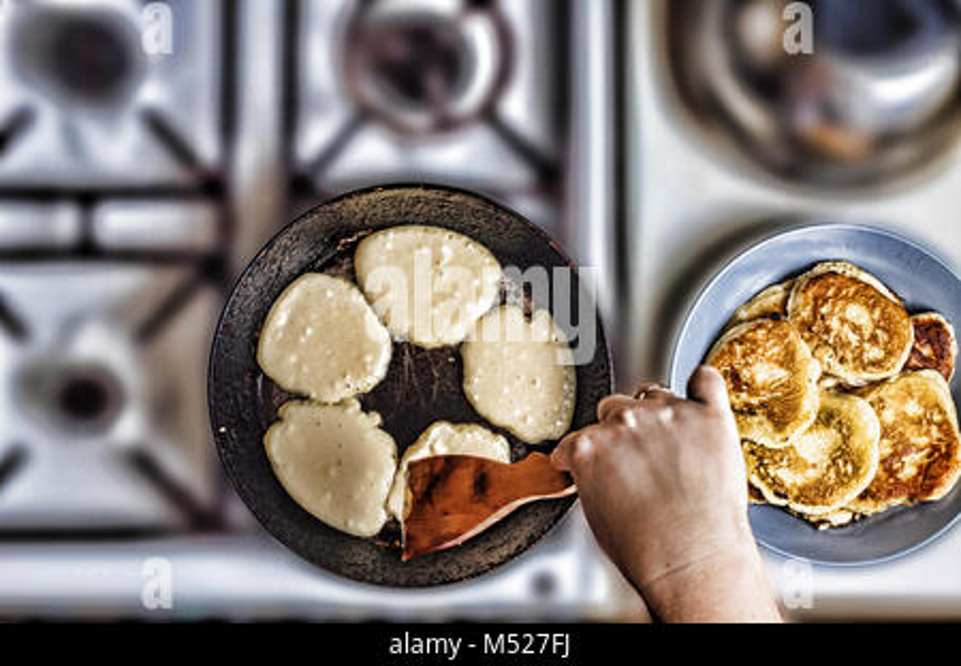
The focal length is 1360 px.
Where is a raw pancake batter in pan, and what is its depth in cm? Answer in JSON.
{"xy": [334, 464], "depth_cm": 82.8}
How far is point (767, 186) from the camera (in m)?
0.849
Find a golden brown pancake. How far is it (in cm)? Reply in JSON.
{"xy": [821, 460], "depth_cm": 80.2}
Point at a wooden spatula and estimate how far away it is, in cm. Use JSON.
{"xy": [470, 496], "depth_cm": 78.1}
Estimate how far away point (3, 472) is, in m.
0.830
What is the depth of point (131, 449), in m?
0.836
